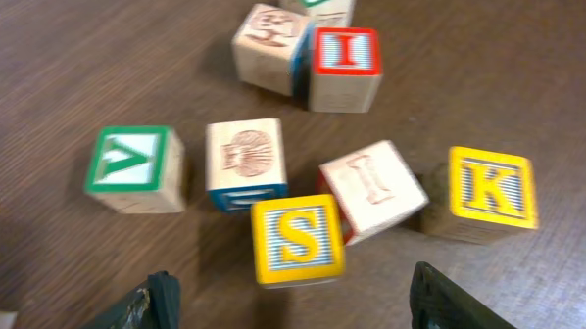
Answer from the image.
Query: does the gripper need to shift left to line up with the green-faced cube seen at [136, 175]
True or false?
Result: True.
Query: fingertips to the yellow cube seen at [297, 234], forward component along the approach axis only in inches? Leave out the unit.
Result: 1
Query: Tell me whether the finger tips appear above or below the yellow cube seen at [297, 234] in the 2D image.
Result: Below.
